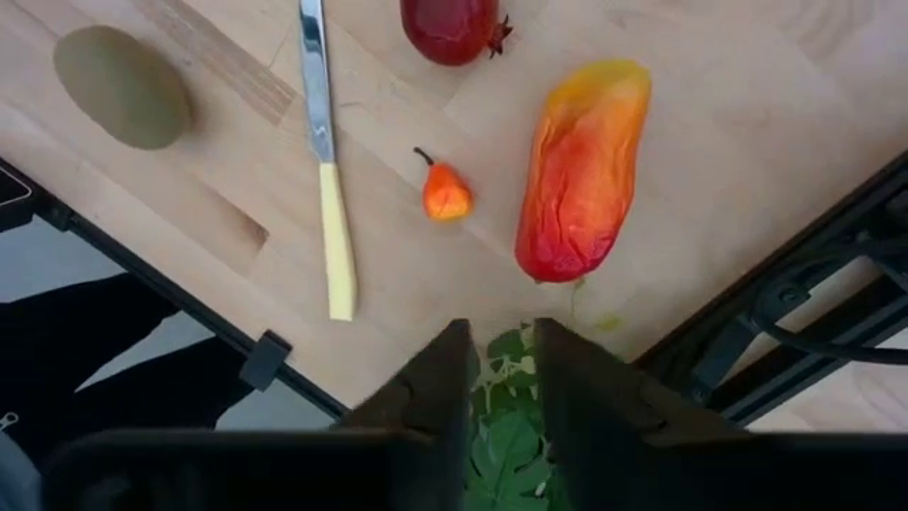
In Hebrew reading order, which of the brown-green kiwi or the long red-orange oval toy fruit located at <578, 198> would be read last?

the brown-green kiwi

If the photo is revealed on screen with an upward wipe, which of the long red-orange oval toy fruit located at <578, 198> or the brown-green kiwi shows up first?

the long red-orange oval toy fruit

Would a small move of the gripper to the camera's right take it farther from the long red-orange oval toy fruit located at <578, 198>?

no

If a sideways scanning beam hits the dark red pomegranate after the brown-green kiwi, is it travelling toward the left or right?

right

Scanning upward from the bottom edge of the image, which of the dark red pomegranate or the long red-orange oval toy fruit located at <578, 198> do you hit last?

the dark red pomegranate

